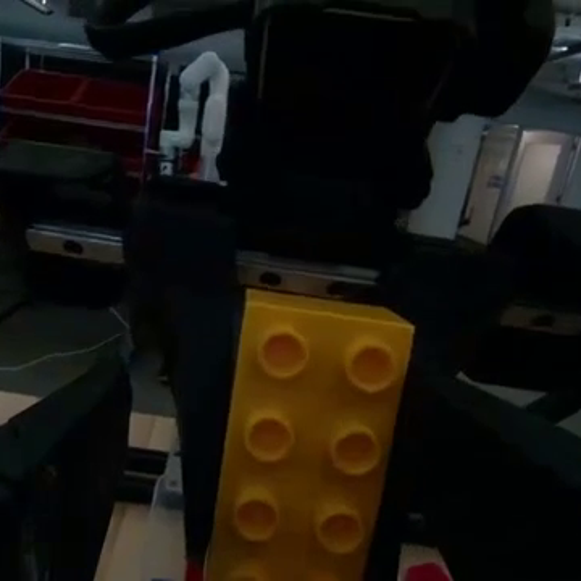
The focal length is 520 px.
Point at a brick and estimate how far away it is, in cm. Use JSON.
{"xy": [313, 420], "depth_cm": 9.4}
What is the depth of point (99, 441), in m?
0.083
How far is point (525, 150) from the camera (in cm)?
382.5
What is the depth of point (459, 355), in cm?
13.7
